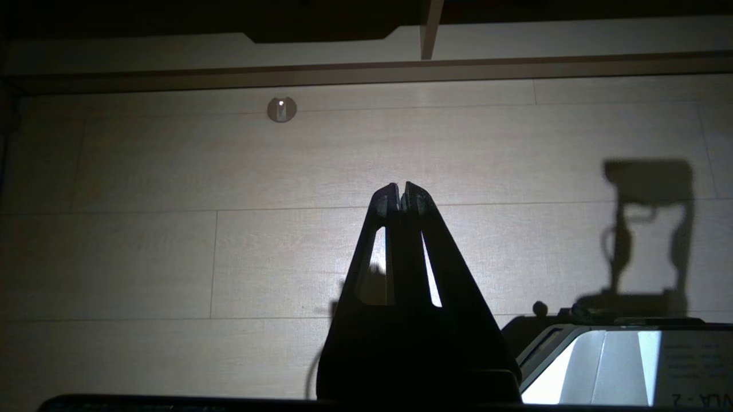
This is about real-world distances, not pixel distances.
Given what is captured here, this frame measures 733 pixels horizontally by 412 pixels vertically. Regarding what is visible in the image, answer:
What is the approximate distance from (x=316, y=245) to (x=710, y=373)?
0.555m

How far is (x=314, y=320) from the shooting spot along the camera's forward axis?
0.663m

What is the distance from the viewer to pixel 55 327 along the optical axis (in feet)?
2.224

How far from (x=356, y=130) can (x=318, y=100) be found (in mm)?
98

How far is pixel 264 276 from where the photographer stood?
2.230 feet

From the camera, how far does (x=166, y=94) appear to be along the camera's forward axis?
74.9 centimetres

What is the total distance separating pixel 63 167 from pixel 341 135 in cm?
55.3

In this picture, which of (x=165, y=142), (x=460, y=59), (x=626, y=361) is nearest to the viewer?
(x=626, y=361)

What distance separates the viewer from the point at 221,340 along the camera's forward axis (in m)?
0.662

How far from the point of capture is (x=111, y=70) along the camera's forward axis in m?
0.685

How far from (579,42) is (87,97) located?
95.3 cm

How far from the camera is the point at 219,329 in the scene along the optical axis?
2.185ft

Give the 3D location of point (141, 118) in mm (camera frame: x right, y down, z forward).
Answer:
(-453, -181, 742)

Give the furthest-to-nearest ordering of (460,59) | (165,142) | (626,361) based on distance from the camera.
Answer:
(165,142) → (460,59) → (626,361)

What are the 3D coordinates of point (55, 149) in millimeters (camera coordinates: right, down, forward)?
(-622, -118, 738)

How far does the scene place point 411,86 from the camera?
735 mm

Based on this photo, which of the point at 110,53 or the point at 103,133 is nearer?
the point at 110,53

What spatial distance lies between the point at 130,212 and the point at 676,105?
1066 millimetres

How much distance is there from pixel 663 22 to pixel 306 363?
87.4 centimetres

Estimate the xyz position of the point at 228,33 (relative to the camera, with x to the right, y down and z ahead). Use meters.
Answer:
(-0.258, -0.325, 0.689)

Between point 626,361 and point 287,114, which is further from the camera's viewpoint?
point 287,114

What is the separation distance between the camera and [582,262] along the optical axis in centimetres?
66.2

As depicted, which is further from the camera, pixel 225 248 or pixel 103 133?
pixel 103 133
